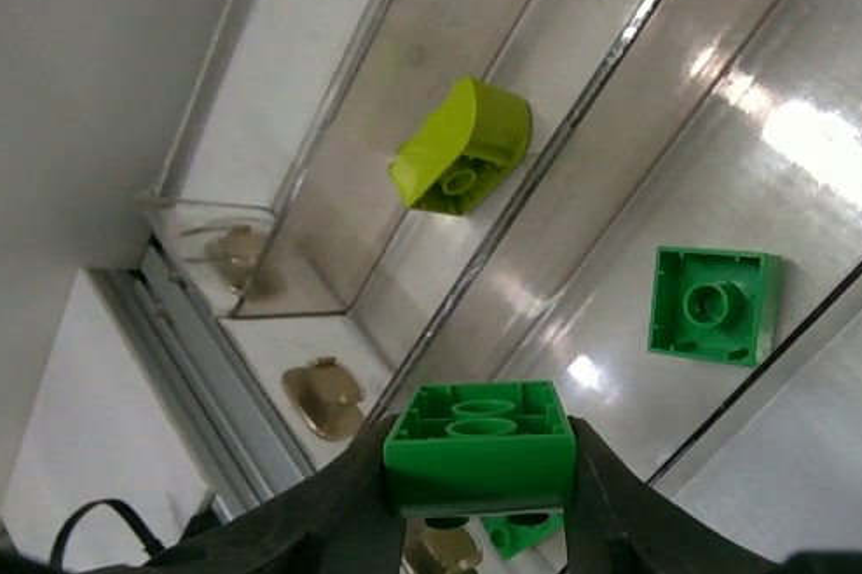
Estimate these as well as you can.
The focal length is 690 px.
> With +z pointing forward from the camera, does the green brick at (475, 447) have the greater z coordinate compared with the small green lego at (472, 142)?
no
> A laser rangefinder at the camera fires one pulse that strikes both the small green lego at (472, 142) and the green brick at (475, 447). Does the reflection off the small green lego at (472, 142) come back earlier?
no
